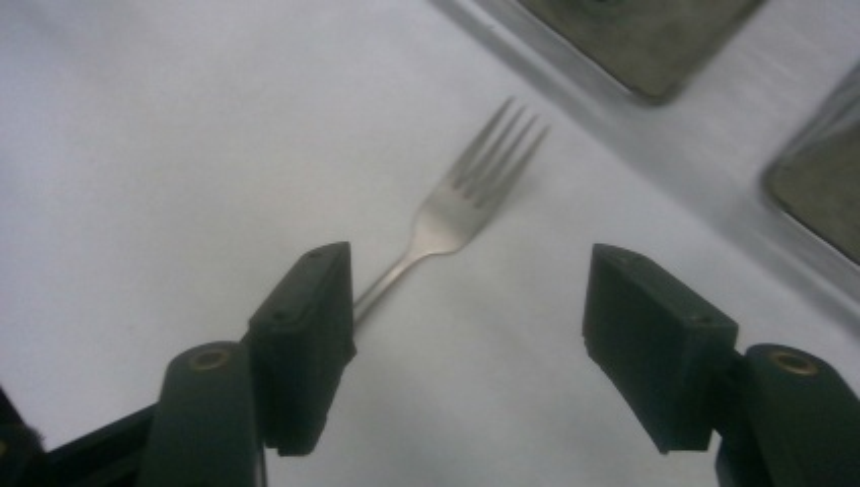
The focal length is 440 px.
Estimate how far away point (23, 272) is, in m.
0.187
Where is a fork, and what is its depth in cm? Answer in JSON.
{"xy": [477, 191], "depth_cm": 17.1}
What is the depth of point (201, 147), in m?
0.188
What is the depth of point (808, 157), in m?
0.159
